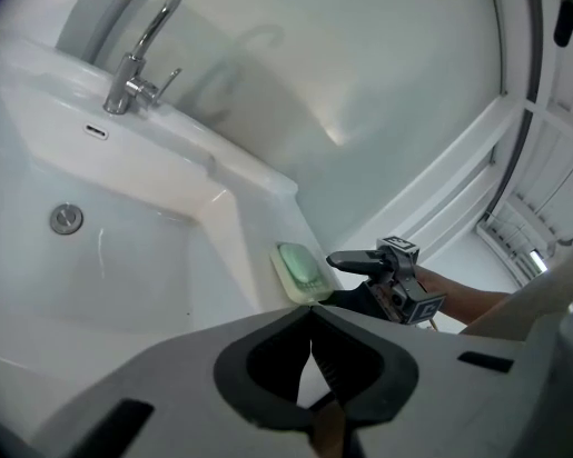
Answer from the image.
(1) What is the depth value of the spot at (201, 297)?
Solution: roughly 257 mm
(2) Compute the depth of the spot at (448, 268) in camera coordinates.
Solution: roughly 2187 mm
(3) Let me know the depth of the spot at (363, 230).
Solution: roughly 1172 mm
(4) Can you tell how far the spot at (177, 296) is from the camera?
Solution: roughly 244 mm
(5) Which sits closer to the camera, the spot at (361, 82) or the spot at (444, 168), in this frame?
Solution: the spot at (361, 82)
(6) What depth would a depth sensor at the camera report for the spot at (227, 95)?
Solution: roughly 398 mm
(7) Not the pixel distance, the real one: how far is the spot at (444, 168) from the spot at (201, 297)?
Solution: roughly 1446 mm
